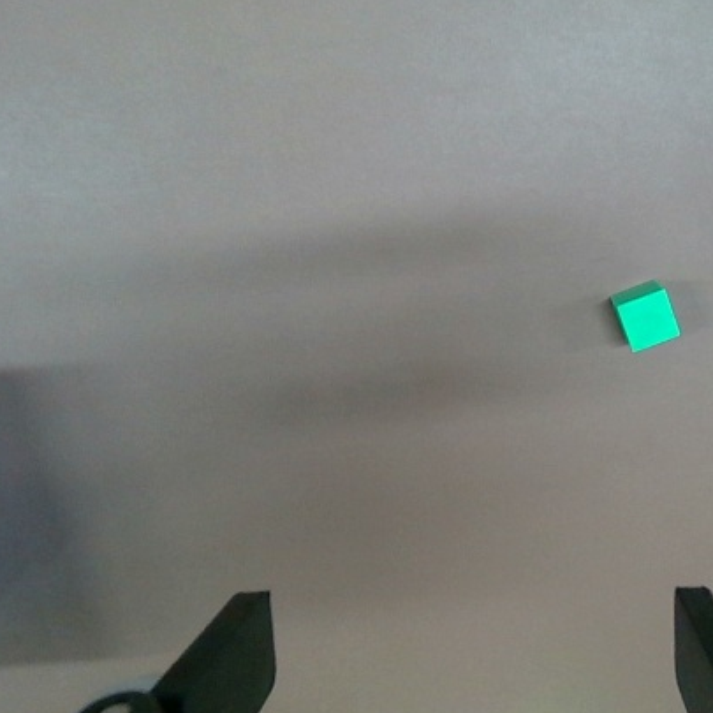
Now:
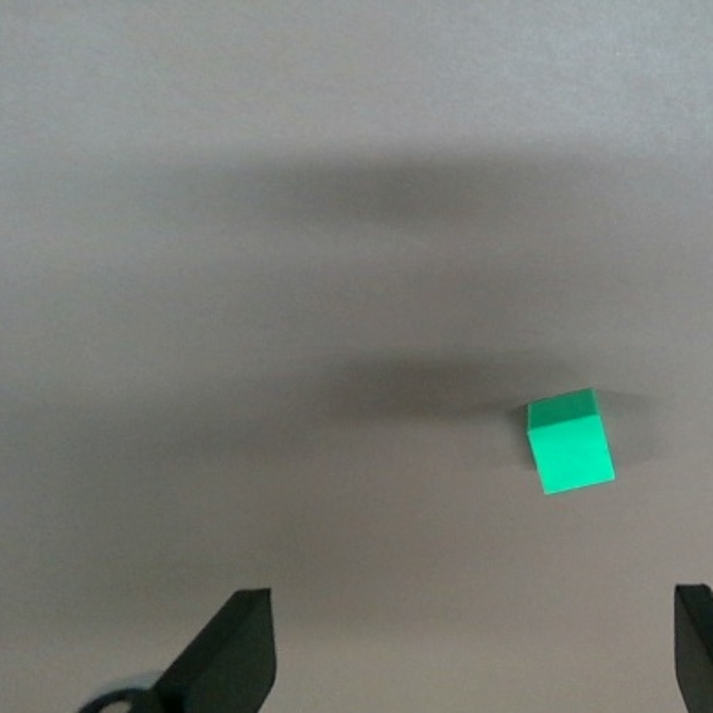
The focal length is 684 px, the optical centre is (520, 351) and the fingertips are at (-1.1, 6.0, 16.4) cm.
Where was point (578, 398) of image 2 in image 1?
[647, 286]
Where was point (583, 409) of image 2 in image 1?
[652, 289]
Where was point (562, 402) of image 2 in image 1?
[635, 290]
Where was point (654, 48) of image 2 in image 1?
[673, 36]
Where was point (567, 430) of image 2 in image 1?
[640, 303]
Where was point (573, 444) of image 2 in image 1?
[649, 312]
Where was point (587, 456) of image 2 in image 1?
[660, 320]
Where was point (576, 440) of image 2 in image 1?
[650, 309]
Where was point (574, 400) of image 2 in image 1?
[644, 287]
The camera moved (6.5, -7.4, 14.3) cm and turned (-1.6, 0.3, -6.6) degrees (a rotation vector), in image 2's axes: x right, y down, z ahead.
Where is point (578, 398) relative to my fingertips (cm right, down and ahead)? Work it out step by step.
In image 1: (647, 286)
Lens distortion: small
Corrected for the turn = (647, 286) rotated by (1.6, -0.3, 6.6) degrees = (651, 282)
Shift in y = 282 - 398 = -116 px
Pixels from centre = 282 - 351 = -69 px
Depth = (focal length · move down - pixels from centre · move ahead) / shift = (684 · (-7.4) - (-69) · 14.3) / (-116) = (-5061.6 - (-986.7)) / (-116) = -4074.9 / (-116) = 35.1 cm
Right of the camera = (x - centre x) · depth / focal length = (578 - 520) · 35.1 / 684 = 3.0 cm
Down from the camera = (y - centre y) · depth / focal length = (398 - 351) · 35.1 / 684 = 2.4 cm
Offset = (right, down, depth) - fingertips = (3.0, 2.4, 35.1) - (-1.1, 6.0, 16.4) = (4.1, -3.6, 18.7) cm
If I closed now, would that point be between the fingertips? no
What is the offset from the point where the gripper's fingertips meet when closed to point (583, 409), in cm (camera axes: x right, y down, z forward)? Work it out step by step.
In image 1: (652, 289)
Lens distortion: small
Corrected for the turn = (652, 289) rotated by (1.6, -0.3, 6.6) degrees = (656, 285)
Shift in y = 285 - 409 = -124 px
Pixels from centre = 285 - 351 = -66 px
Depth = (focal length · move down - pixels from centre · move ahead) / shift = (684 · (-7.4) - (-66) · 14.3) / (-124) = (-5061.6 - (-943.8)) / (-124) = -4117.8 / (-124) = 33.2 cm
Right of the camera = (x - centre x) · depth / focal length = (583 - 520) · 33.2 / 684 = 3.1 cm
Down from the camera = (y - centre y) · depth / focal length = (409 - 351) · 33.2 / 684 = 2.8 cm
Offset = (right, down, depth) - fingertips = (3.1, 2.8, 33.2) - (-1.1, 6.0, 16.4) = (4.2, -3.2, 16.8) cm
If I closed now, would that point be between the fingertips? no
